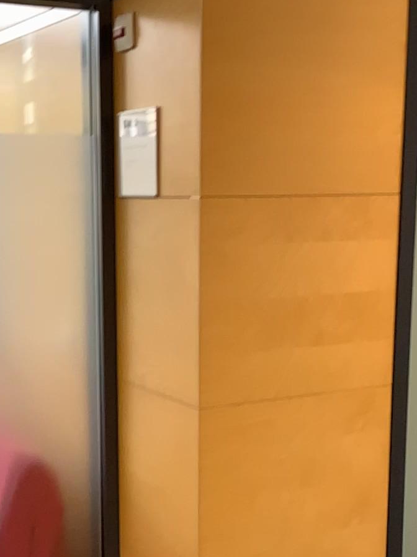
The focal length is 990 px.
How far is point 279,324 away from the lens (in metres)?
2.45

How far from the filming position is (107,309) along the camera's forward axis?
2.74m

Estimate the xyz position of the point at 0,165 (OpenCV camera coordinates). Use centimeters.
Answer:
(-54, -29, 256)

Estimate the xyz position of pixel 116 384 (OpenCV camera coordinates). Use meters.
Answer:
(-0.26, 0.30, 2.75)

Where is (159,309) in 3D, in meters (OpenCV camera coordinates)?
(-0.12, 0.08, 2.48)

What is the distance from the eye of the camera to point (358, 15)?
8.19 feet

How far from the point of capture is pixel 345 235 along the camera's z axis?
8.32ft

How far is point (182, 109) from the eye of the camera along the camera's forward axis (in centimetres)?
237

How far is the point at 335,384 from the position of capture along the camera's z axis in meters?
2.56

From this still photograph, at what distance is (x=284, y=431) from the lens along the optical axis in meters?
2.48

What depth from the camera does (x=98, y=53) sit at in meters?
2.64

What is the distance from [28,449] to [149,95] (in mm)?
998

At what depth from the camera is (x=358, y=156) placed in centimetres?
254
